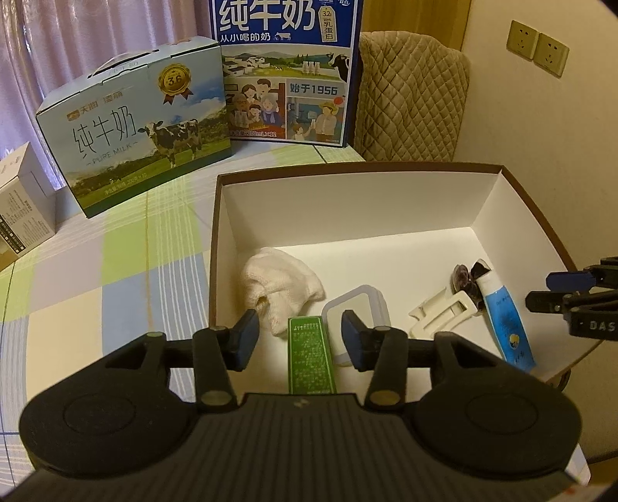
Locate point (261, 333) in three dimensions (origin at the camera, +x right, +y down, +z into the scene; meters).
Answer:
(-0.041, 0.088, 0.284)

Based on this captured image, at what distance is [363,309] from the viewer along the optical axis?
0.248m

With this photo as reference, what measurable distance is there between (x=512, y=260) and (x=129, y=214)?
1.792 ft

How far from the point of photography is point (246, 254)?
1.123ft

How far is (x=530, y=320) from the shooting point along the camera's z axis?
0.855ft

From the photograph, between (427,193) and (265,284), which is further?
(427,193)

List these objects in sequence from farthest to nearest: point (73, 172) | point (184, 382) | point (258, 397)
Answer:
point (73, 172), point (184, 382), point (258, 397)

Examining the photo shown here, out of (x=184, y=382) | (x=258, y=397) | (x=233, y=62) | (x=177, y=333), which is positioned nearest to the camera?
(x=258, y=397)

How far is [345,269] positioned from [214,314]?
0.629 feet

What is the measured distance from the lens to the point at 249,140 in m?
0.503

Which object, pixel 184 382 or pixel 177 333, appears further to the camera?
pixel 177 333

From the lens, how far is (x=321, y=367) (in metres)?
0.185

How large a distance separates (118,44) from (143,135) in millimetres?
1023

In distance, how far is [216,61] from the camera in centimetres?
33.1

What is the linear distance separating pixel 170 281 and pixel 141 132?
0.716ft

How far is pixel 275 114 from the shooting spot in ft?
1.492

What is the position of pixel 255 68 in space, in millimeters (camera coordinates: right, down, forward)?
(-73, -281, 390)

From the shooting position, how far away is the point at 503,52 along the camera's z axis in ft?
1.566

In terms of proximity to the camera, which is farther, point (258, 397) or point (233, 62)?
point (233, 62)

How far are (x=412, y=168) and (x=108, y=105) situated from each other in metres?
0.388

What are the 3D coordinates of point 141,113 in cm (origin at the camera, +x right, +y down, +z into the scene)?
(-22.2, -18.3, 32.3)

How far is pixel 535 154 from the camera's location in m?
0.529

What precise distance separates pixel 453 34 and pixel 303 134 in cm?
55.5
